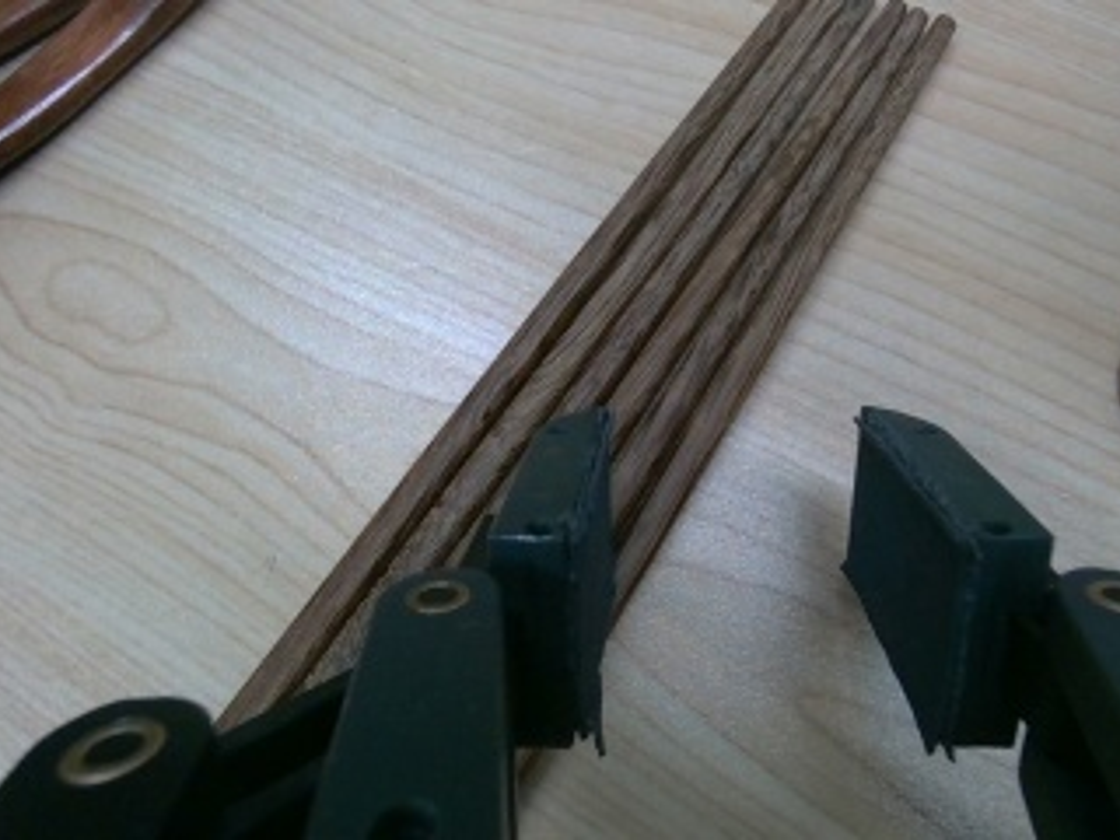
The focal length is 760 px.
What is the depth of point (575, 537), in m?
0.069
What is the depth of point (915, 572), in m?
0.078
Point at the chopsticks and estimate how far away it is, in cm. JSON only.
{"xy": [698, 278], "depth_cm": 12.8}
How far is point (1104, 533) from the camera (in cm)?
11.7
